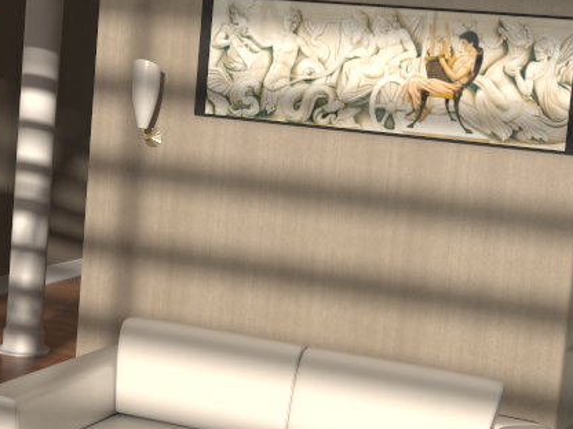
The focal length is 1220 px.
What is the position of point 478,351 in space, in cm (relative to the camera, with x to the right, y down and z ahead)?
(72, 51, 455)

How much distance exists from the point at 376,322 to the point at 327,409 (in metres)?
0.54

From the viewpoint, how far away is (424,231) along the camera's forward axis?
4595 mm

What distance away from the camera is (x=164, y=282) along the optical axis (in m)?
5.04

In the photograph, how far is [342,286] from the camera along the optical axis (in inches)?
187

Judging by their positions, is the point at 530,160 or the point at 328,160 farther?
the point at 328,160

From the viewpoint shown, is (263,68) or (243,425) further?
(263,68)

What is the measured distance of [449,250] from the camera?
4.56m

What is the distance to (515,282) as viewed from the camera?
4476 mm

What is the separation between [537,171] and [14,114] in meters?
4.85

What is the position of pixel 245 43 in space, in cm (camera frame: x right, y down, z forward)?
(-16, -68, 480)

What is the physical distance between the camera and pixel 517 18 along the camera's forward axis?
4.38 meters

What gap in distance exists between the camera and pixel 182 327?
15.0ft

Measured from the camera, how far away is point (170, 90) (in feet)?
16.3

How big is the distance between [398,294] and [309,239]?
0.42 metres

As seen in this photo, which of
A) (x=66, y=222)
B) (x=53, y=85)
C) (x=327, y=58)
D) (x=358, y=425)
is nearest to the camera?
(x=358, y=425)

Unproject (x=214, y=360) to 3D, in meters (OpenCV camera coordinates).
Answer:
(-0.26, 0.53, 4.46)

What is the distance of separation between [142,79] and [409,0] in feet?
3.61

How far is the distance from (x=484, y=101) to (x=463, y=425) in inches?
46.7

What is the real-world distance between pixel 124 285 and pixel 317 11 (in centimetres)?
141

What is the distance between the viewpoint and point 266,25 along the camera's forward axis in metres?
4.75

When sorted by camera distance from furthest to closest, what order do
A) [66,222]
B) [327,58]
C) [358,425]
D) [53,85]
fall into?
[66,222]
[53,85]
[327,58]
[358,425]

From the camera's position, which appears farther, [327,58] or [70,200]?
[70,200]
